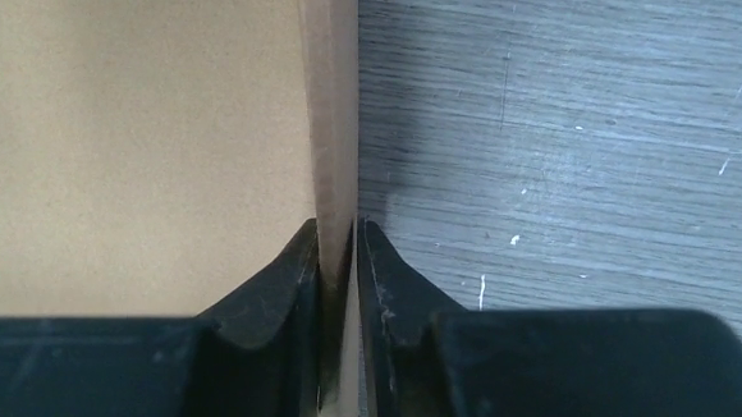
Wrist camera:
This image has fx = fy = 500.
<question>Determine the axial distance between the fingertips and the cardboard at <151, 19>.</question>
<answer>0.051m along the approach axis.</answer>
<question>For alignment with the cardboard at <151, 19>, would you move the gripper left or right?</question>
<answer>Left.</answer>
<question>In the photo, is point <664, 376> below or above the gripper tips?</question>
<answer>In the photo, point <664, 376> is below the gripper tips.</answer>
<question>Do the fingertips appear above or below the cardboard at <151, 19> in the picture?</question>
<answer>The fingertips appear below the cardboard at <151, 19> in the picture.</answer>
